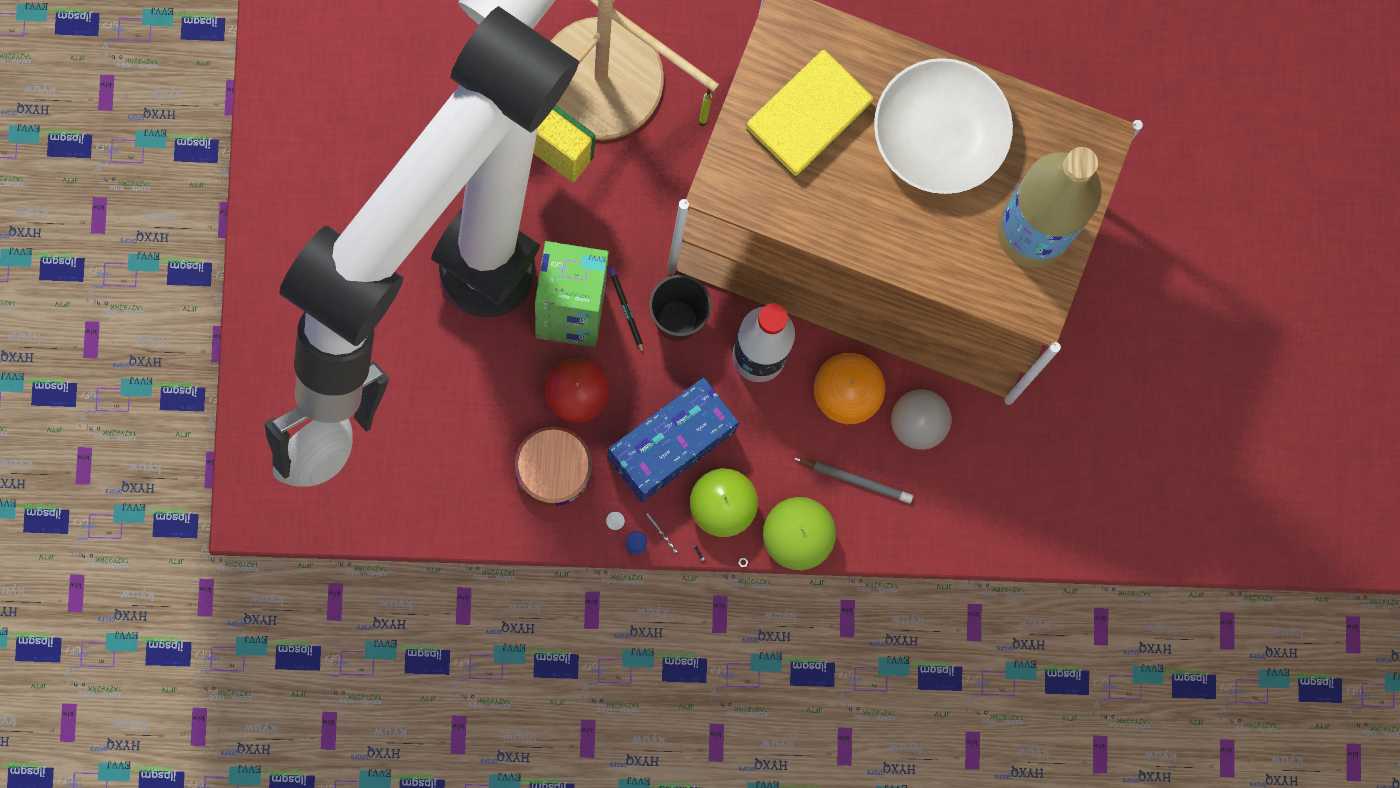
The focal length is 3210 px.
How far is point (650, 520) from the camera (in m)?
3.560
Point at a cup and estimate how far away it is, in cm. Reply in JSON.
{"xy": [679, 307], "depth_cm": 360.0}
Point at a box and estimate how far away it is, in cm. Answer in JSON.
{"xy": [570, 293], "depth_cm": 338.5}
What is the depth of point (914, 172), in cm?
328.2
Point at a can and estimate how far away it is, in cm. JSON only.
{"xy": [553, 466], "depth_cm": 353.2}
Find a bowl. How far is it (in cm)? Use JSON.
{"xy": [317, 453], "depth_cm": 328.8}
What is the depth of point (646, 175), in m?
3.627
